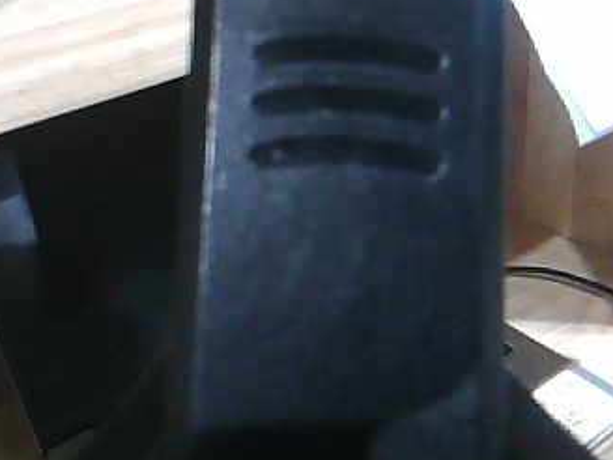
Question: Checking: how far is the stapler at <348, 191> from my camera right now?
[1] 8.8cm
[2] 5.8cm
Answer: 1

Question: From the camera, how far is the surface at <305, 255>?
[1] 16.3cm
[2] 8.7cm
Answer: 2

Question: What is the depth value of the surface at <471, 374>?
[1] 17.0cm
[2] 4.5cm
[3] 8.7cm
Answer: 3

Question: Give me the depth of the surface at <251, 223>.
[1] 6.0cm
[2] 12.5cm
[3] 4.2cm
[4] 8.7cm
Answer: 4

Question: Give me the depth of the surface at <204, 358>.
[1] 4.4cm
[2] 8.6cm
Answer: 2

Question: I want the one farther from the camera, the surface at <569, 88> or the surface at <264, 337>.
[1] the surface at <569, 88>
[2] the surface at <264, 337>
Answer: 1

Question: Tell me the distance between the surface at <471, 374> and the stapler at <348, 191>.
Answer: 2.1cm

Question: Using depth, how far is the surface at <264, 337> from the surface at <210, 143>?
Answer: 1.9cm

